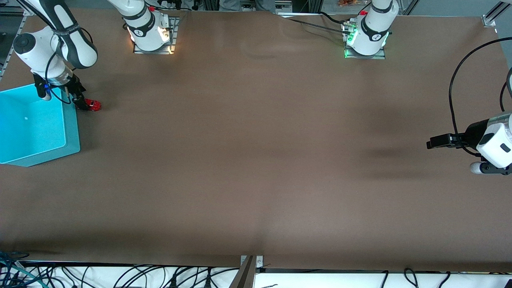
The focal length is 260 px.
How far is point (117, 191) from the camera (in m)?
1.04
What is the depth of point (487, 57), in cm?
125.6
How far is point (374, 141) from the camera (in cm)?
111.0
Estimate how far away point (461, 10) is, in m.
2.35
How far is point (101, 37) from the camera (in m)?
1.28
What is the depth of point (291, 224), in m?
1.00
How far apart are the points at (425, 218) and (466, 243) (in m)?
0.16
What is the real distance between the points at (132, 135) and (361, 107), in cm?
101.1
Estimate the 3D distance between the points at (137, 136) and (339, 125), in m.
0.87
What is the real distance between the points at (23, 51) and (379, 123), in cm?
130.9
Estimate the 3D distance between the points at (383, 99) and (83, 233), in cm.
134.9
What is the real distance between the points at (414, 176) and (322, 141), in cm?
39.3
